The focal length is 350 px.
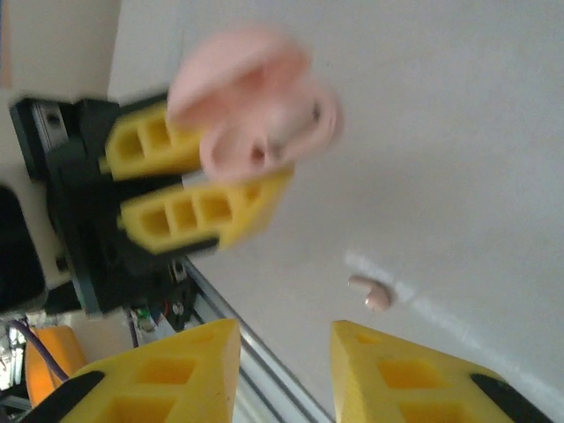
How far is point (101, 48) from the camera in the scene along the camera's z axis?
0.570 meters

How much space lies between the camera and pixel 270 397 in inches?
12.27

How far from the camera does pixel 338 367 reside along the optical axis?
0.082 m

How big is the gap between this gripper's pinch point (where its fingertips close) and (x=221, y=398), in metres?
0.027

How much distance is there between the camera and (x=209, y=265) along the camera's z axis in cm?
36.9

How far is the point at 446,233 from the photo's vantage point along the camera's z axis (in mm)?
202

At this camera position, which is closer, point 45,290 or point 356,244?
point 45,290

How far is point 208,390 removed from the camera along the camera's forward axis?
61 mm

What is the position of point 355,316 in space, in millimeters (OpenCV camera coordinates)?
(55, 77, 247)

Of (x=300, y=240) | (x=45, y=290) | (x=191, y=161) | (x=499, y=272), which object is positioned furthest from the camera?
(x=300, y=240)

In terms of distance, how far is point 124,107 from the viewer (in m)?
0.125

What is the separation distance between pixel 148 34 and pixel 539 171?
1.502ft

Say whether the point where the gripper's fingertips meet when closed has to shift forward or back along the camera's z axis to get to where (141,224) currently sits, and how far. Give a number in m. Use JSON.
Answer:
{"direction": "forward", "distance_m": 0.032}

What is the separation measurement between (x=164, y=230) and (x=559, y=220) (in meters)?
0.183

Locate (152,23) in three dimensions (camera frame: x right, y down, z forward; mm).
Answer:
(-162, -239, 437)

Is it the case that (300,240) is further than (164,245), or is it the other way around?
(300,240)

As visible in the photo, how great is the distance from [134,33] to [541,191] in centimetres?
50.8

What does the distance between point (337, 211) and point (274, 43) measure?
0.179 m

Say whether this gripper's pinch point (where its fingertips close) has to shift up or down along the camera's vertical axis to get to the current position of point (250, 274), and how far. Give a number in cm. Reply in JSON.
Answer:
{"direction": "down", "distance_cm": 2.6}

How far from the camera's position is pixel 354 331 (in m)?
0.081

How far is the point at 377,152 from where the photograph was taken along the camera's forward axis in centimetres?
23.0

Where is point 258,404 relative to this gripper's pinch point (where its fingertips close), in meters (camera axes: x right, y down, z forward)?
(-0.021, 0.149, 0.230)

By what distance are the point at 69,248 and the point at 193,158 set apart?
0.061 m

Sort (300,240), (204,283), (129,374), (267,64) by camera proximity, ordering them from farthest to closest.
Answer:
(204,283) → (300,240) → (267,64) → (129,374)

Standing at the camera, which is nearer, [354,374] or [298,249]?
[354,374]

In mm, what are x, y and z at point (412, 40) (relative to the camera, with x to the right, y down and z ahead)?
(82, -104, 211)

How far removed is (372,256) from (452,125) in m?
0.096
